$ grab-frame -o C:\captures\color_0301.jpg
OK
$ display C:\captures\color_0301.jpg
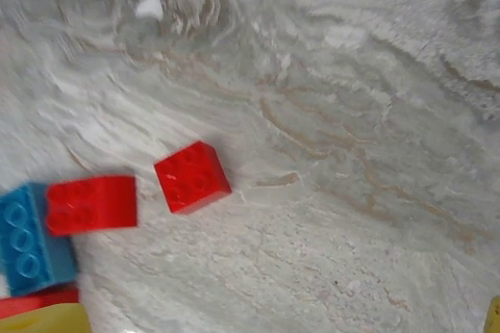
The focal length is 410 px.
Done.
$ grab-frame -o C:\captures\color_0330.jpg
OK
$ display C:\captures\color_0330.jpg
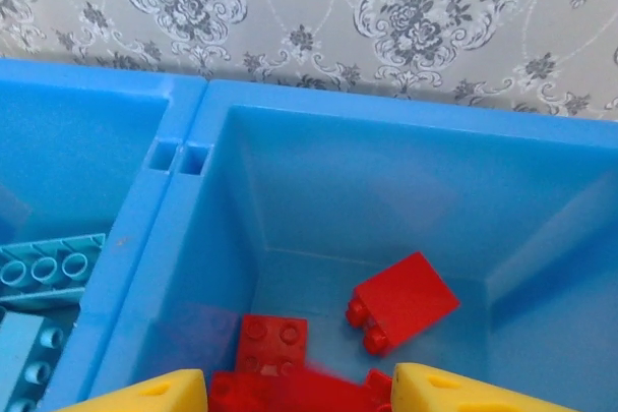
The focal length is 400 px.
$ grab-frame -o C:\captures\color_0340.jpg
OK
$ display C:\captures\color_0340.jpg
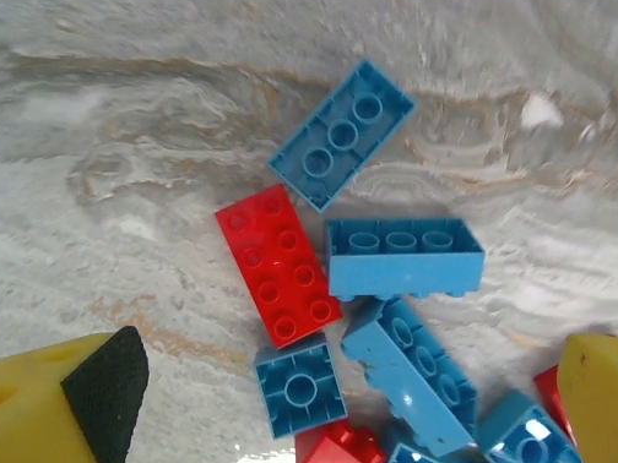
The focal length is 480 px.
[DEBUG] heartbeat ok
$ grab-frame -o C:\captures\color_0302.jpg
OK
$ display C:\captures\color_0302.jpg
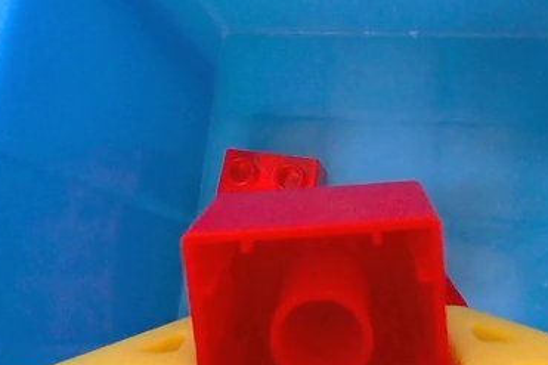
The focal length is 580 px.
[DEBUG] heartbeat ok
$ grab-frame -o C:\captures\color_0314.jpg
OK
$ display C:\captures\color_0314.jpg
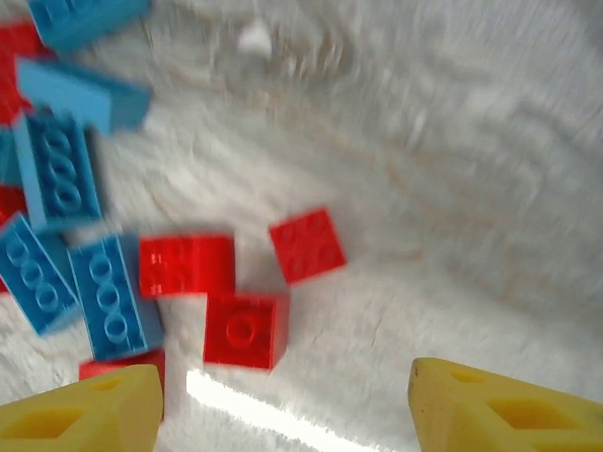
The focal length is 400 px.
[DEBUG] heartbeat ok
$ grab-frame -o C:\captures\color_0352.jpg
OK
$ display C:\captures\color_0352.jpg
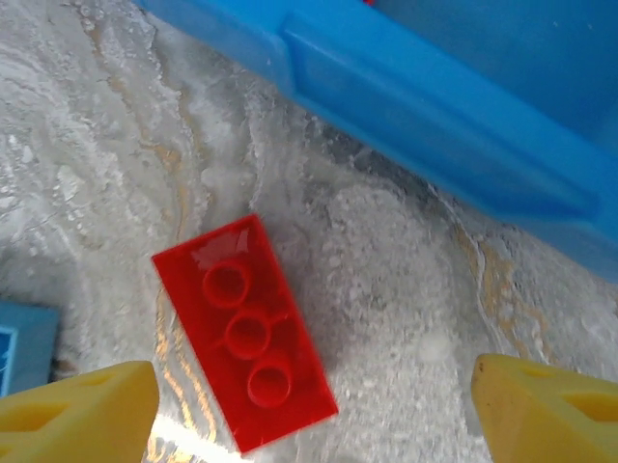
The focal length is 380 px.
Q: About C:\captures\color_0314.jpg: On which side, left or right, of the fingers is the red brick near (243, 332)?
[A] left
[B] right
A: [A] left
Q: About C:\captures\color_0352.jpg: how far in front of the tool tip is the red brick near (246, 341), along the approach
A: 1.7 cm
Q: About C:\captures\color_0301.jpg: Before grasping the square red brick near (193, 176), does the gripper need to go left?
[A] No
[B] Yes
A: [B] Yes
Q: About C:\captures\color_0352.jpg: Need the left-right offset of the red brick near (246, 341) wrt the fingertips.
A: left 2.0 cm
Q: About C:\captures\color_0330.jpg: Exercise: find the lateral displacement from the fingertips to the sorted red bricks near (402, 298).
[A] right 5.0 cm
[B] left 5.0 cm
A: [A] right 5.0 cm
